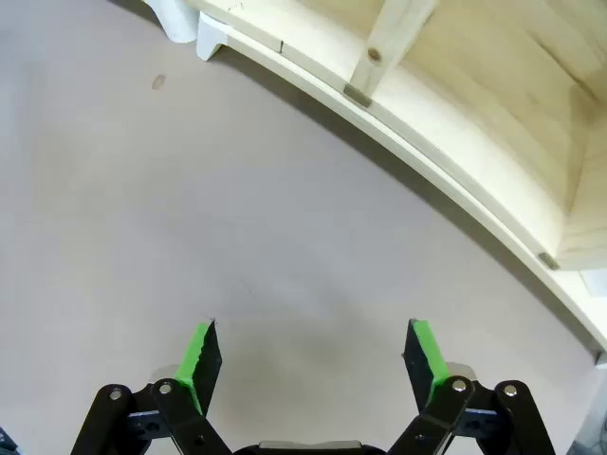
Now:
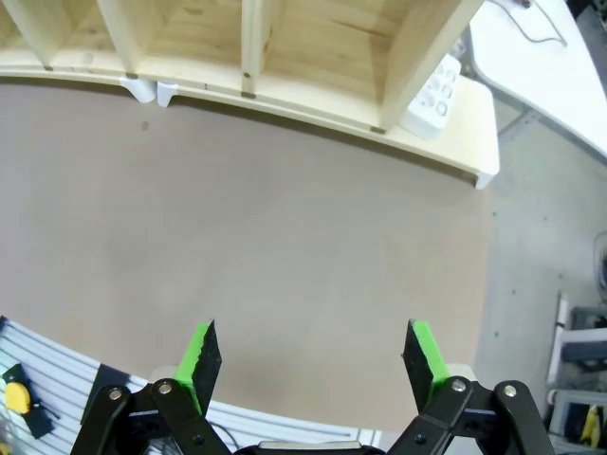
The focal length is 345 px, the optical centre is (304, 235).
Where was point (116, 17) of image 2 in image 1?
out of view
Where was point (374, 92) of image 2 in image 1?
[564, 188]
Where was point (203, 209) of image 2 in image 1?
[194, 275]
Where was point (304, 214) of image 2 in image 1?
[367, 353]
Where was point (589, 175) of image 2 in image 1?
out of view
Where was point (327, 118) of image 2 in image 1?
[481, 204]
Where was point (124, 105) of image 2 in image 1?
[143, 36]
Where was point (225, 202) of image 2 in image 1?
[237, 279]
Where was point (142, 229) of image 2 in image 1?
[85, 266]
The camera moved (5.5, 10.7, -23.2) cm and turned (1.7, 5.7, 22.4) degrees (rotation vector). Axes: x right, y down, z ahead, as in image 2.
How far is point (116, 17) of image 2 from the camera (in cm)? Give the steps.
In image 1: out of view, so can't triangulate
Estimated depth ≈ 32.2 cm
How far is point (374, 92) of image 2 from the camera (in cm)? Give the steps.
In image 1: (564, 188)
Lens distortion: too large to triangulate
Estimated depth ≈ 47.6 cm
